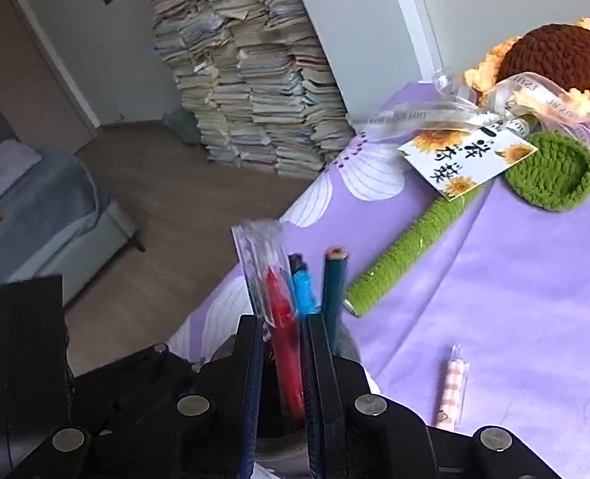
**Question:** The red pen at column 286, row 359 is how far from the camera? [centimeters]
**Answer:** 11.7 centimeters from the camera.

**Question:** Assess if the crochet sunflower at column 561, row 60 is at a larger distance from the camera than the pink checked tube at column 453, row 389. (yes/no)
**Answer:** Yes

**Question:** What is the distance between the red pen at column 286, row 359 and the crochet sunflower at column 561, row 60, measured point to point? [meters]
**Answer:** Around 0.369 meters, point to point.

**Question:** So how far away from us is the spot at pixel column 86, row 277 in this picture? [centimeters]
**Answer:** Depth: 137.1 centimeters.

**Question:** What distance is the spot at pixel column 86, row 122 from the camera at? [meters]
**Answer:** About 3.405 meters from the camera.

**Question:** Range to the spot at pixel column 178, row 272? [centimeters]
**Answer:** Maybe 132.0 centimeters.

